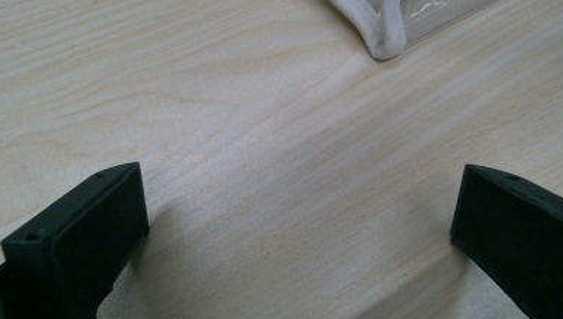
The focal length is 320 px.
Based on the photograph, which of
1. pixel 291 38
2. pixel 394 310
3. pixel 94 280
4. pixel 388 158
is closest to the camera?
pixel 94 280

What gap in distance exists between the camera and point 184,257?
98 millimetres

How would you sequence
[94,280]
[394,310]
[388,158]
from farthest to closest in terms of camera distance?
[388,158] → [394,310] → [94,280]

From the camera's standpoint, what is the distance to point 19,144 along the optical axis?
0.112 metres

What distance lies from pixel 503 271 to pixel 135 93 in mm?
128

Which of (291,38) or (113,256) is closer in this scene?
(113,256)

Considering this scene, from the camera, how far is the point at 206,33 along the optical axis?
0.449 feet

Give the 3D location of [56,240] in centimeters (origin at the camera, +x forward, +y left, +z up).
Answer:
(5.5, 4.0, -1.4)

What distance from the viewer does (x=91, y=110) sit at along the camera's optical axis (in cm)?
11.9

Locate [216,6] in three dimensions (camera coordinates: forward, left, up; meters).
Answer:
(0.144, 0.029, 0.069)

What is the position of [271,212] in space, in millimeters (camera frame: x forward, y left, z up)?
(105, 3, -17)

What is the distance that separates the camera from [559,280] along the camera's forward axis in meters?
0.059

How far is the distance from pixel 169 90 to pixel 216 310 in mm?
82

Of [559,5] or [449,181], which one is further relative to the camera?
[559,5]

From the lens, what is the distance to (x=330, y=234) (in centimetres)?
10.2

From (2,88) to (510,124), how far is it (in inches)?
7.75

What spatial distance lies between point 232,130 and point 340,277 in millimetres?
62

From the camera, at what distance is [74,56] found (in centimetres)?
13.0

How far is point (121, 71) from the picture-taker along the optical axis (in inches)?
5.01

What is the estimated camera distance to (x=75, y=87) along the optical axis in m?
0.123

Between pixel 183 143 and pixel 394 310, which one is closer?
pixel 394 310

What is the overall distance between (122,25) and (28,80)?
44 mm

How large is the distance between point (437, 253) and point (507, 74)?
8.2 cm
